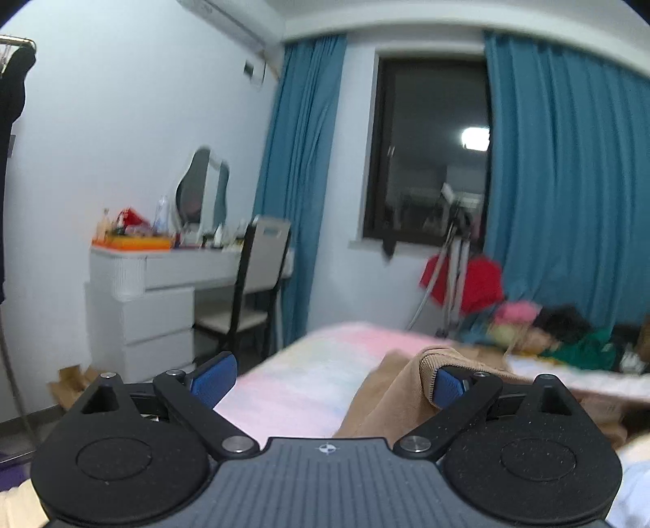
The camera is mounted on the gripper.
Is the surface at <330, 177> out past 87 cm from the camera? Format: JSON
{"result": true}
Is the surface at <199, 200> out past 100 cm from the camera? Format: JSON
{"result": true}
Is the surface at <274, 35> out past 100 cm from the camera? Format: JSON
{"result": true}
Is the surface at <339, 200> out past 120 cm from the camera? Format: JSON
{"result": true}
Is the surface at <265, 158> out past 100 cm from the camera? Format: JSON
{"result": true}
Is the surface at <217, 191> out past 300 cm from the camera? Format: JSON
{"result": false}
